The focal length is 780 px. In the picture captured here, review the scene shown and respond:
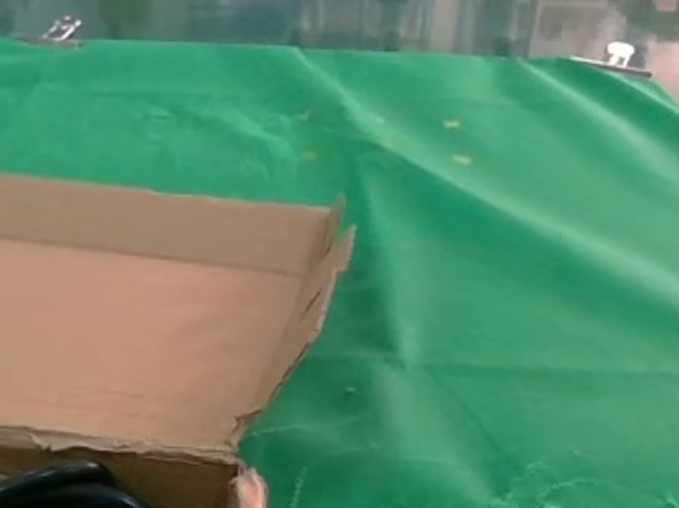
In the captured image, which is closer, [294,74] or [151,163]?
[151,163]

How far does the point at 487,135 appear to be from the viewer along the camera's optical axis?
57.4 cm

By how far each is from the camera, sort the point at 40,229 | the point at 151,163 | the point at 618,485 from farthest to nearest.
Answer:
the point at 151,163, the point at 40,229, the point at 618,485

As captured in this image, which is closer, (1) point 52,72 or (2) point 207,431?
(2) point 207,431

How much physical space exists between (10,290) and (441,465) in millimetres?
221

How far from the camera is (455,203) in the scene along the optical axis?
49.1 centimetres

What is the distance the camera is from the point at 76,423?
27.1cm

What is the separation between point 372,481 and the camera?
0.307 m

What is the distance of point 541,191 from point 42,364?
329 mm

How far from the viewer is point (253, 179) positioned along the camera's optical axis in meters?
0.504

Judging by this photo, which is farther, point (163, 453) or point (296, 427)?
point (296, 427)

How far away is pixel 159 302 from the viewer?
1.233 ft

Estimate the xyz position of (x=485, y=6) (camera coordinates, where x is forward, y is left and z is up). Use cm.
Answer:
(311.7, -56.7, 97.5)

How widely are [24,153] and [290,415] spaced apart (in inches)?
11.85

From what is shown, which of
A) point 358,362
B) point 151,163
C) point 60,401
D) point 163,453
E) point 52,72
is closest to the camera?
point 163,453

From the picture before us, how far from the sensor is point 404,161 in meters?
0.532

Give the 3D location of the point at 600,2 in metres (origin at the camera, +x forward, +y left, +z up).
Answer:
(3.226, -1.040, 1.012)

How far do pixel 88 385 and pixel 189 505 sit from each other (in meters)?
0.074

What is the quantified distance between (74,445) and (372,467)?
118mm

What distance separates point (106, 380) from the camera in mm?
310

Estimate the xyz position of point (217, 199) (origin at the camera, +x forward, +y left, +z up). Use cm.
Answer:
(43.5, 7.0, 3.1)

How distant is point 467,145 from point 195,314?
26.9 centimetres

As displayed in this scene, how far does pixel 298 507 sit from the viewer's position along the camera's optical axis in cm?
29.4
